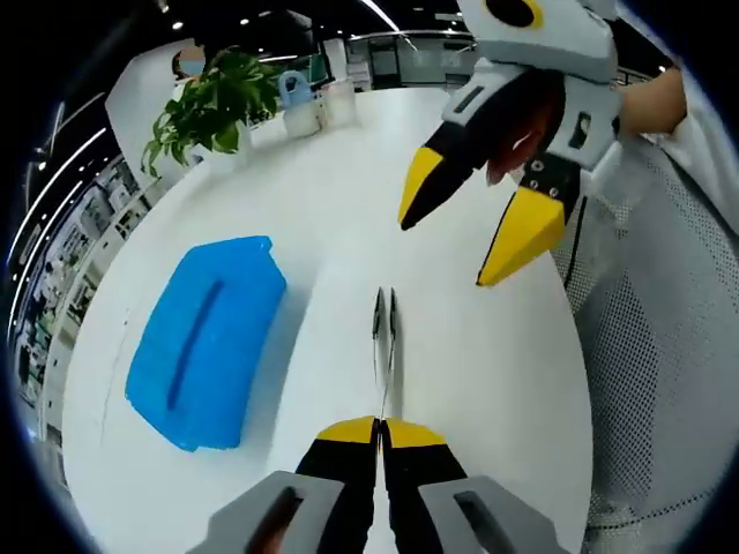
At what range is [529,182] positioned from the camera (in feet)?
0.26

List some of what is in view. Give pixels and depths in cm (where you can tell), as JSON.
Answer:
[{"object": "blue container", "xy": [209, 335], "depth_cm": 19.4}, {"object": "potted plant", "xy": [214, 104]}]

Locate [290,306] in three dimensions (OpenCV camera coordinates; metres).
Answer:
(-0.080, 0.009, 0.203)

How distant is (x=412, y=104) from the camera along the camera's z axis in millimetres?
654

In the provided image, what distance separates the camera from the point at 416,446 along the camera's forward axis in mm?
78

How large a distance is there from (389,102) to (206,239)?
0.85m

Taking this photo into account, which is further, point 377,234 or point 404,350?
point 377,234

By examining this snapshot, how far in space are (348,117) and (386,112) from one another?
0.19m

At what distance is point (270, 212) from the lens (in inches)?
11.96

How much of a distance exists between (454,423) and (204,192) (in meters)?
0.68

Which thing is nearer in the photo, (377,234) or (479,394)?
(479,394)

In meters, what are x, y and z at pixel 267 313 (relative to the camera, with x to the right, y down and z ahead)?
(-0.095, 0.014, 0.186)

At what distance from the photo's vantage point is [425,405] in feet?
0.47

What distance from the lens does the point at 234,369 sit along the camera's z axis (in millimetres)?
146

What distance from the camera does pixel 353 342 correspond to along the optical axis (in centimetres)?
17.6

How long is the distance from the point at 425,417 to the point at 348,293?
0.379ft

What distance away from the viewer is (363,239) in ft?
0.79

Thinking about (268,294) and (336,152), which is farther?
(336,152)
